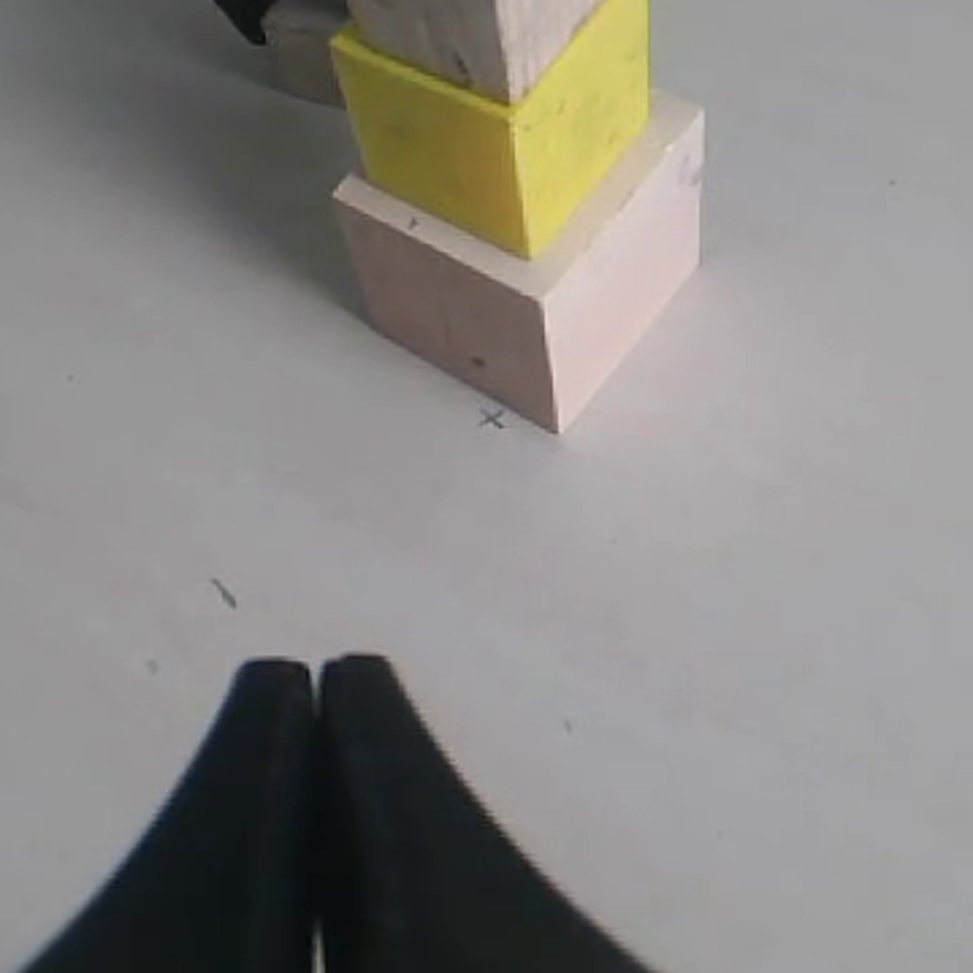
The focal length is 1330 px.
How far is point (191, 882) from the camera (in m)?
0.081
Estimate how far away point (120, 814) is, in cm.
41.2
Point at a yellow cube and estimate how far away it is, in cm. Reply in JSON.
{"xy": [500, 169], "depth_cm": 35.4}
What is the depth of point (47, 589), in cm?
45.8
